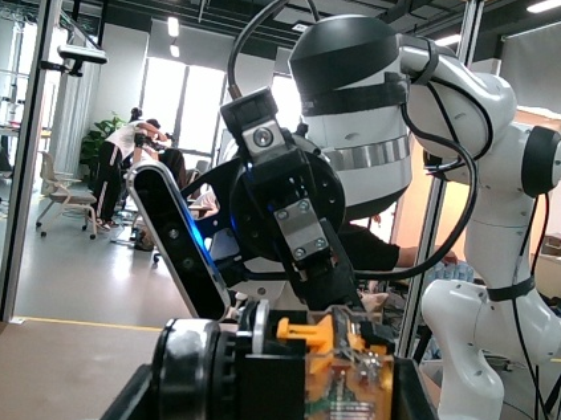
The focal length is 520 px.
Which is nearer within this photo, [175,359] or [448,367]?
[175,359]

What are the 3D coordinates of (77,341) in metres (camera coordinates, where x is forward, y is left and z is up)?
(1.375, 0.525, -0.340)

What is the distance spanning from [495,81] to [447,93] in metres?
0.09

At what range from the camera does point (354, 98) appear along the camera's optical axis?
39.0 centimetres

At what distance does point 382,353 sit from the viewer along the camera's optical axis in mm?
142

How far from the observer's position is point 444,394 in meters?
0.96

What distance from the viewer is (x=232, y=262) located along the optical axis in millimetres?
334

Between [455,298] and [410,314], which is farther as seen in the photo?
[410,314]

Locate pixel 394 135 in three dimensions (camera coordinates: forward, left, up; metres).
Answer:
(0.401, -0.091, 0.059)

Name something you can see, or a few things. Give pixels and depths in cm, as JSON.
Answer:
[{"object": "switch", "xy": [326, 391], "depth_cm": 13.8}]

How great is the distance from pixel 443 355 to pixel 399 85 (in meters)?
0.71

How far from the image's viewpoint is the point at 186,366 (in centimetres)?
13.9

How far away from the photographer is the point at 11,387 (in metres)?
1.10

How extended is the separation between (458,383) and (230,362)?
89.6 centimetres

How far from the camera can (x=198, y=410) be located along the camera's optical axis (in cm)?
13.7

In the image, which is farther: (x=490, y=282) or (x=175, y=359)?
(x=490, y=282)

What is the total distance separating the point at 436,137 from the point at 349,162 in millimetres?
279

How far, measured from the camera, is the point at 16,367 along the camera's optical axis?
118.1cm
